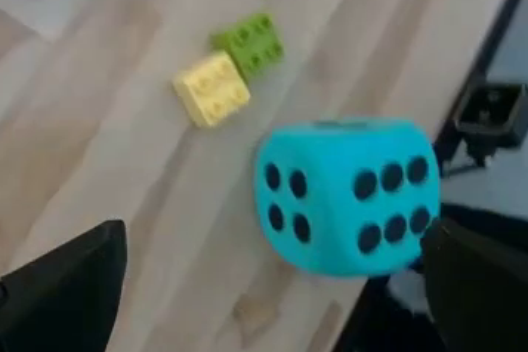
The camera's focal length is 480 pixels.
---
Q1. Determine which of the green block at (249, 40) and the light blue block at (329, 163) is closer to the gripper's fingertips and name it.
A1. the light blue block

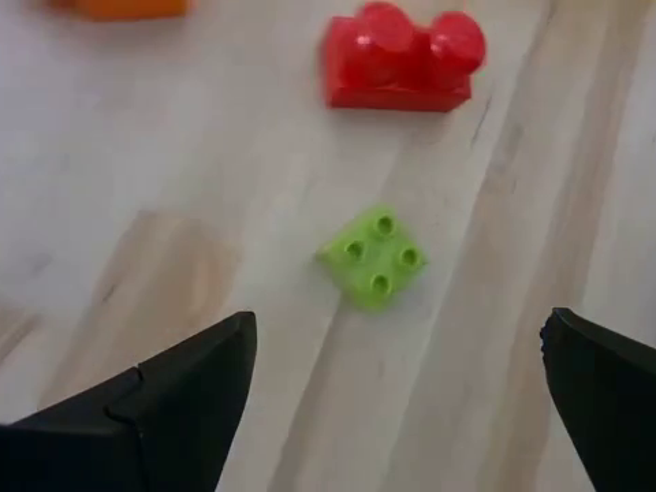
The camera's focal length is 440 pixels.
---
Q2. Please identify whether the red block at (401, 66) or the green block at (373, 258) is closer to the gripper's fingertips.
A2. the green block

